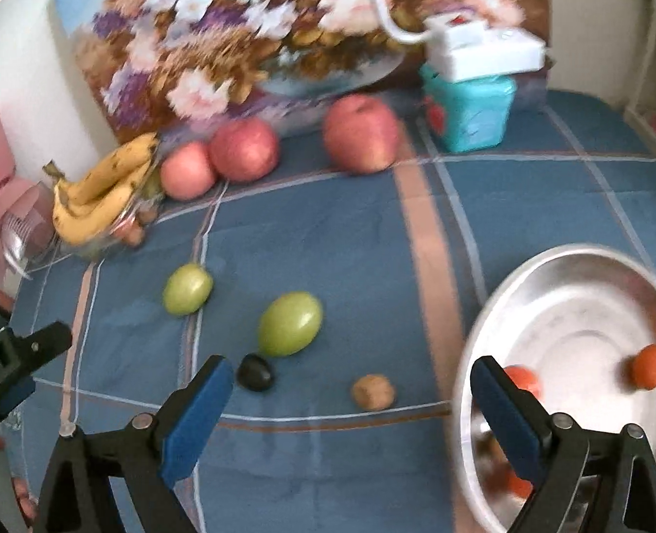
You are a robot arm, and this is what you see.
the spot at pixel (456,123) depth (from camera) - 9.8 in.
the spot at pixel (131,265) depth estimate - 12.2 in.
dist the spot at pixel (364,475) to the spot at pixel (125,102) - 18.8 in.
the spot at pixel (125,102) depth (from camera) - 11.2 in.
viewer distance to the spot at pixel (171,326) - 10.0 in.
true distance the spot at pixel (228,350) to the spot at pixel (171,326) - 2.9 in.
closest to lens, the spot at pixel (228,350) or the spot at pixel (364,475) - The spot at pixel (364,475).
